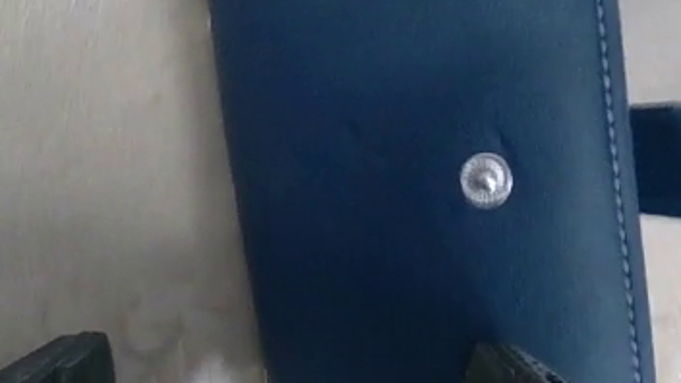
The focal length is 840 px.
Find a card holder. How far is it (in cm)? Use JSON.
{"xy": [416, 10], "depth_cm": 14.5}
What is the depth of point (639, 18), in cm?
24.6
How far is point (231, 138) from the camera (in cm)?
15.7
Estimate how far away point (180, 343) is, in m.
0.165
